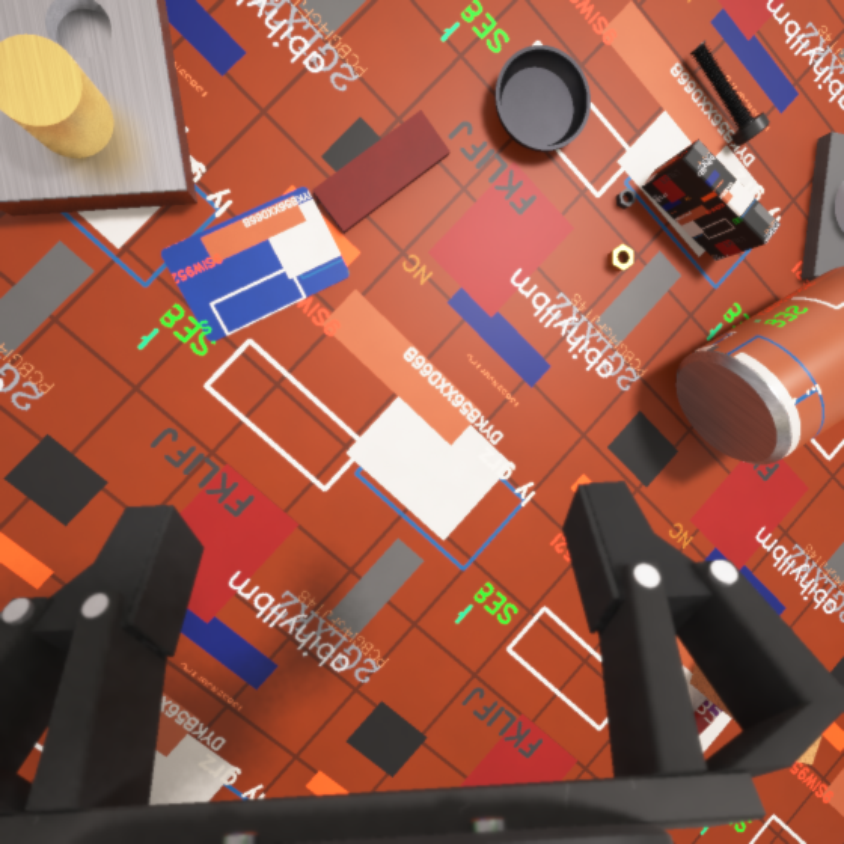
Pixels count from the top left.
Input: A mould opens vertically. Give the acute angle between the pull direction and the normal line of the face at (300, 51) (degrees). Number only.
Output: 0
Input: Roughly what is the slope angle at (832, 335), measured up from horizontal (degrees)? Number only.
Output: 30
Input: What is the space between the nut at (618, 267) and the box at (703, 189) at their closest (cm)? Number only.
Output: 3.6
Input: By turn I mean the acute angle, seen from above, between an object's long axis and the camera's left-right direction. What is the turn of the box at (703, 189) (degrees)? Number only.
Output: 38
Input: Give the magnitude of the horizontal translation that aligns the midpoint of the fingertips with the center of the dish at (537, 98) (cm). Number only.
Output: 22.1
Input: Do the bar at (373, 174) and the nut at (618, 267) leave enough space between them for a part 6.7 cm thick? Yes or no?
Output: Yes
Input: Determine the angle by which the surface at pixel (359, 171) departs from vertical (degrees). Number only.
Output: 90
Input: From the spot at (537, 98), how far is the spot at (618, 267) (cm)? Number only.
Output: 10.8
